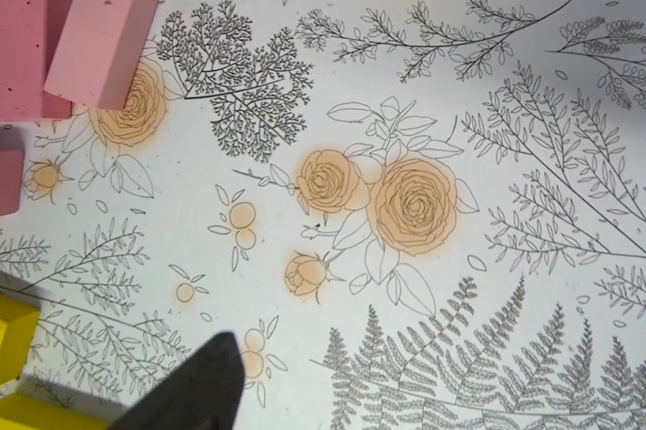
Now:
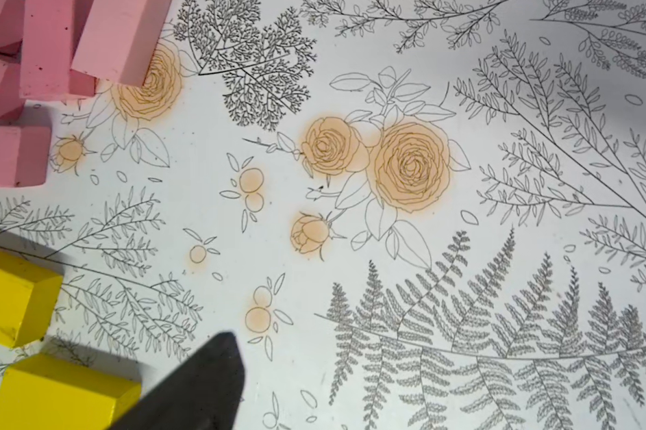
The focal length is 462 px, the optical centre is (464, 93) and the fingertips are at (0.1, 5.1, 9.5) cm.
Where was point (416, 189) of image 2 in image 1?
[420, 231]
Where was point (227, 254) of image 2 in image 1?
[217, 293]
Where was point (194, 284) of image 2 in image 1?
[181, 324]
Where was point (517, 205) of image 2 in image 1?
[528, 251]
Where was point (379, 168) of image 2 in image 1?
[380, 206]
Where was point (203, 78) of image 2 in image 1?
[189, 102]
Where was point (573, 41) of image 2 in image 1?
[591, 76]
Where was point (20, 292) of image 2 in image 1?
out of view
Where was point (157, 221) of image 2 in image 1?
[141, 256]
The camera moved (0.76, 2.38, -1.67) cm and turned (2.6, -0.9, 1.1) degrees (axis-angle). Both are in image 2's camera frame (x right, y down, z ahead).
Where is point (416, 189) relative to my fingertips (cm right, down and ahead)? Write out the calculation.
Match in image 1: (420, 231)
Lens distortion: small
With the camera's turn undone = (420, 231) rotated by (-2.6, 0.9, -1.1) degrees = (430, 255)
Parallax in y = 255 - 189 = 66 px
Pixels from centre = 255 - 93 = 162 px
Depth = (focal length · move down - pixels from centre · move ahead) / parallax = (462 · 2.38 - 162 · (-1.67)) / 66 = (1099.56 - (-270.54)) / 66 = 1370.1 / 66 = 20.8 cm
Right of the camera ≈ -2.2 cm
Down from the camera ≈ 4.1 cm
From the fingertips = (right, down, depth) - fingertips = (-2.2, 4.1, 20.8) - (0.1, 5.1, 9.5) = (-2.3, -1.0, 11.3) cm
If I closed now, would that point be between the fingertips? no
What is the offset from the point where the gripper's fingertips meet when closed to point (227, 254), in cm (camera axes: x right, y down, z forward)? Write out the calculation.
Match in image 1: (217, 293)
Lens distortion: small
With the camera's turn undone = (217, 293) rotated by (-2.6, 0.9, -1.1) degrees = (225, 321)
Parallax in y = 321 - 254 = 67 px
Pixels from centre = 321 - 93 = 228 px
Depth = (focal length · move down - pixels from centre · move ahead) / parallax = (462 · 2.38 - 228 · (-1.67)) / 67 = (1099.56 - (-380.76)) / 67 = 1480.32 / 67 = 22.1 cm
Right of the camera ≈ -11.4 cm
Down from the camera ≈ 7.2 cm
From the fingertips = (right, down, depth) - fingertips = (-11.4, 7.2, 22.1) - (0.1, 5.1, 9.5) = (-11.5, 2.1, 12.6) cm
If I closed now, would that point be between the fingertips? no
